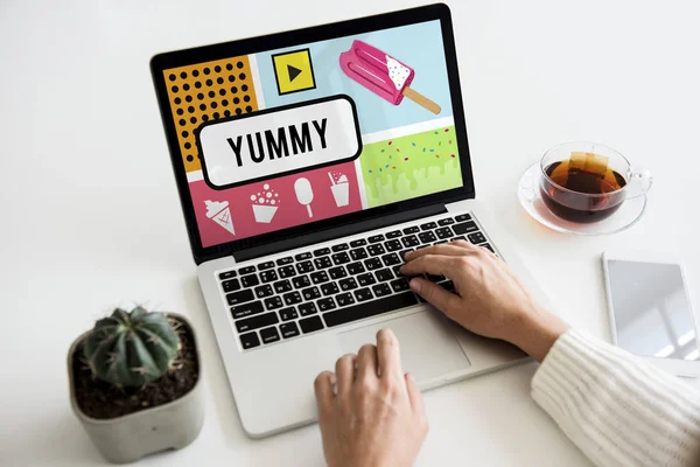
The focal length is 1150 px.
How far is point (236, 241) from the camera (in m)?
1.191
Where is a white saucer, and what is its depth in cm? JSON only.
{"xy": [574, 228], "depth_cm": 124.6}
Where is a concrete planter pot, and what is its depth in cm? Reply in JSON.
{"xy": [145, 422], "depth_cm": 96.5}
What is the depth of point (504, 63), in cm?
148.6
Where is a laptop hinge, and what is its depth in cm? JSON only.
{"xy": [338, 232], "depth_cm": 121.2}
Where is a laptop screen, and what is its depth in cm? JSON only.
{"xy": [313, 130], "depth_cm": 118.9}
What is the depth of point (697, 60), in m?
1.516
